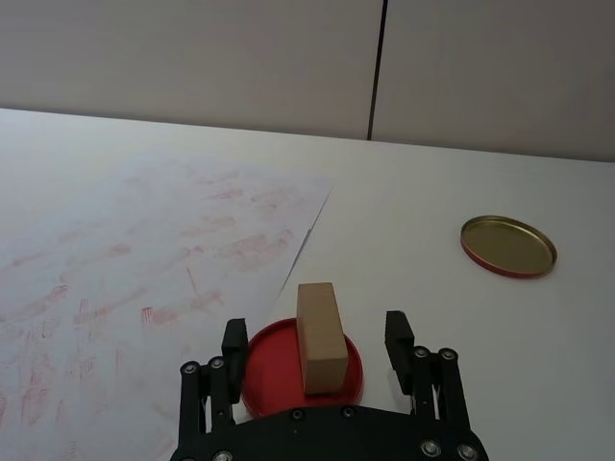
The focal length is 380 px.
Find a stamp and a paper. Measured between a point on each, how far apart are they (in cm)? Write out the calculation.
Stamp: pixel (320, 336), depth: about 17.3 cm
Paper: pixel (144, 269), depth: about 25.9 cm
Gap in the image plane: about 11.9 cm
Depth gap = 25.9 - 17.3 = 8.6 cm
Total distance = sqrt(gap in the image plane^2 + depth gap^2) = sqrt(11.9^2 + 8.6^2) = 14.7 cm
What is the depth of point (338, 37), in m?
0.365
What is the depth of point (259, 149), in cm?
39.9
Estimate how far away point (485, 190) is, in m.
0.350
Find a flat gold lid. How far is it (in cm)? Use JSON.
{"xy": [506, 247], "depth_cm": 28.5}
